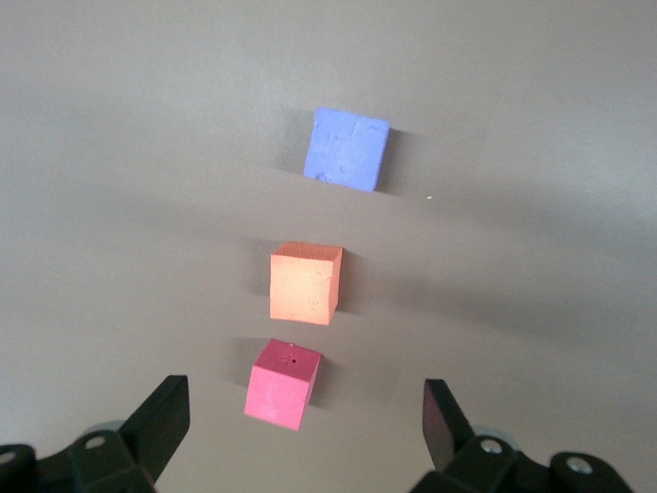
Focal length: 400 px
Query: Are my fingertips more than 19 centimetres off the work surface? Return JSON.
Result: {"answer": true}
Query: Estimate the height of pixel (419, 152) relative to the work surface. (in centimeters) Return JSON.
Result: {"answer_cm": 0.0}
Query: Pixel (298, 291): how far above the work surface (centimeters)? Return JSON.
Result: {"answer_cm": 5.8}
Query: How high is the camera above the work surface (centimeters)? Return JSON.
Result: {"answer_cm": 39.5}
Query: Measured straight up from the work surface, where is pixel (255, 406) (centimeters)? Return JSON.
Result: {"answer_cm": 5.7}
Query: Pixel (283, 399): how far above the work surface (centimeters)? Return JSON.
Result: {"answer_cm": 5.8}
